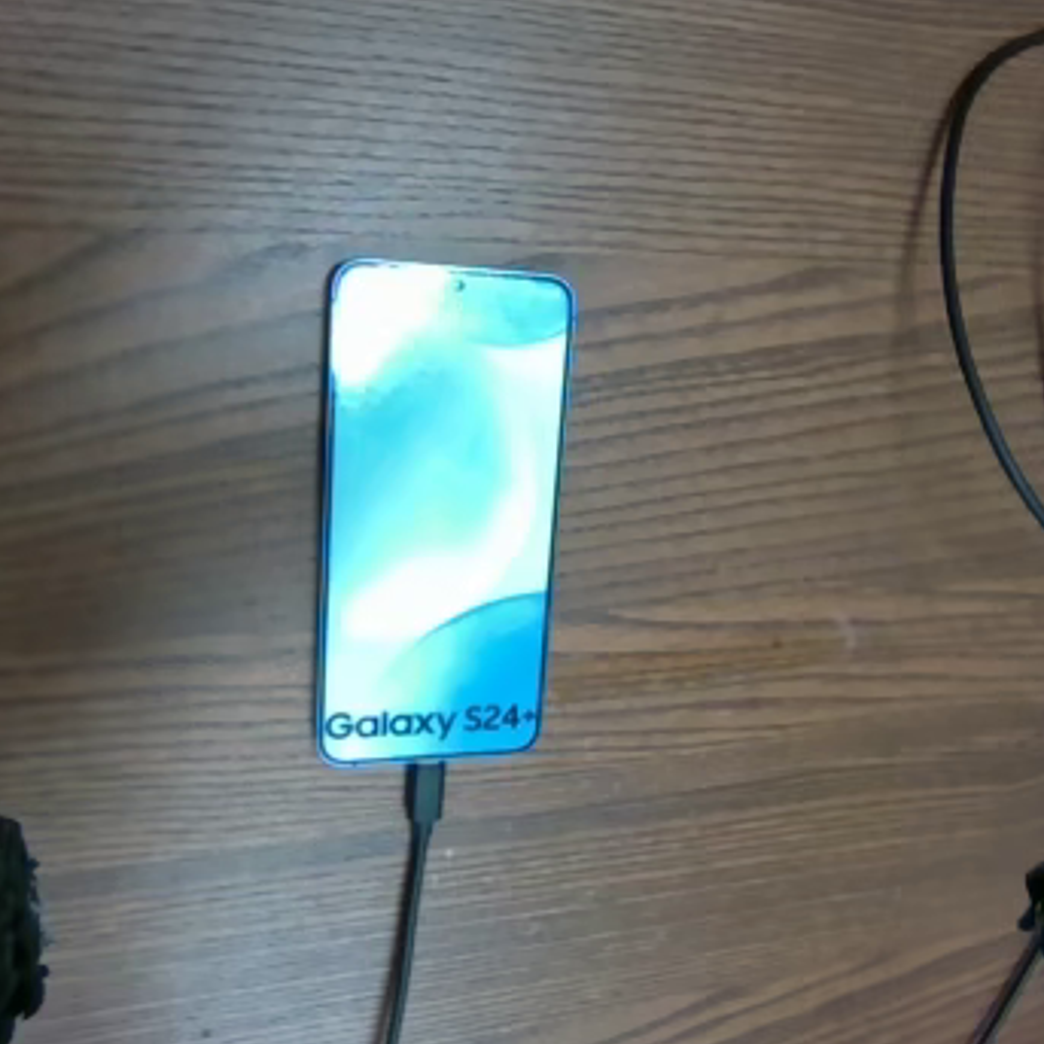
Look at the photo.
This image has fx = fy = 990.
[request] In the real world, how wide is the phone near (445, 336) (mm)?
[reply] Best guess: 75 mm.
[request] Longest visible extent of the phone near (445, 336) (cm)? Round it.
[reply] 16 cm, roughly.
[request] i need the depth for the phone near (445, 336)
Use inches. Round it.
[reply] Around 12 in.
